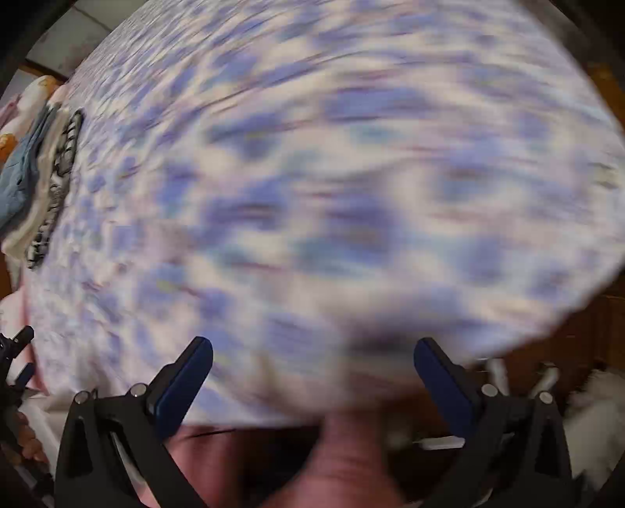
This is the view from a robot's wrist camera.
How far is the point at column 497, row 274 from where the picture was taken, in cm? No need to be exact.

Somewhere near 13 centimeters.

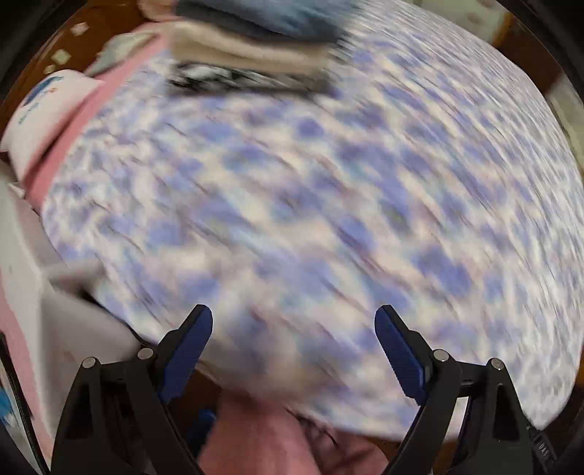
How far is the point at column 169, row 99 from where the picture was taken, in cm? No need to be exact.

Somewhere near 31 centimeters.

